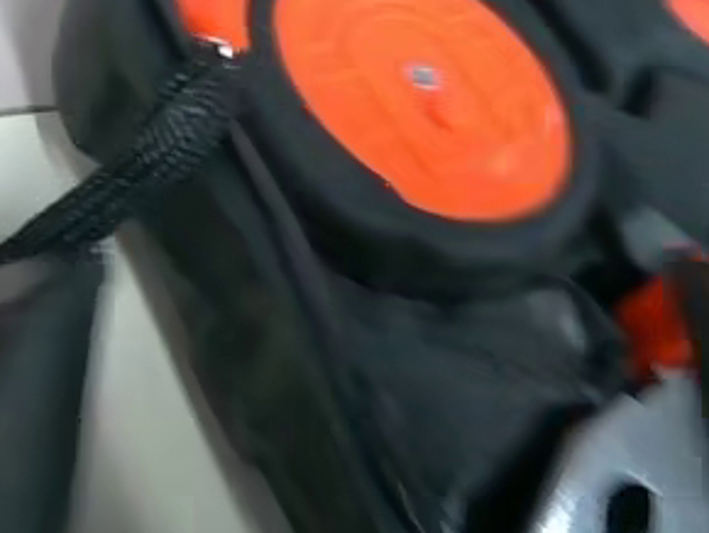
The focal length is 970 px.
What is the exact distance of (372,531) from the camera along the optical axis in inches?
4.06

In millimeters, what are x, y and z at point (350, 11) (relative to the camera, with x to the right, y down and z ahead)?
(-1, -36, 136)

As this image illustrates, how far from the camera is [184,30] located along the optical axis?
120 mm

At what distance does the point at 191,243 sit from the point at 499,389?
0.042 meters

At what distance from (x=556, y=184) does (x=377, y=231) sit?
34mm

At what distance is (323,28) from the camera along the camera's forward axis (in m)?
0.131

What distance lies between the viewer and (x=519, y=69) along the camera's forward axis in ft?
0.480

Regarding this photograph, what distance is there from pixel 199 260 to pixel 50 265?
0.026 meters

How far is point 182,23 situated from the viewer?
12.0cm

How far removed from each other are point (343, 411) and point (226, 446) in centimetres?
2.6

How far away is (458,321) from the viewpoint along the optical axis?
0.122m

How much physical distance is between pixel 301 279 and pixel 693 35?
11.7cm

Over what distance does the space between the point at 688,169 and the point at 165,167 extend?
98 mm

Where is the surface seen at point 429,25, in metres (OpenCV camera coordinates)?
(0.011, -0.036, 0.142)

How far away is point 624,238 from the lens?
154 mm

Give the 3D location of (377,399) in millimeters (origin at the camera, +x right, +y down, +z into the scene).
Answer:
(2, 15, 107)

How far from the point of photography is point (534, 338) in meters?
0.128

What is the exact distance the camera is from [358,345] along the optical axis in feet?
0.359
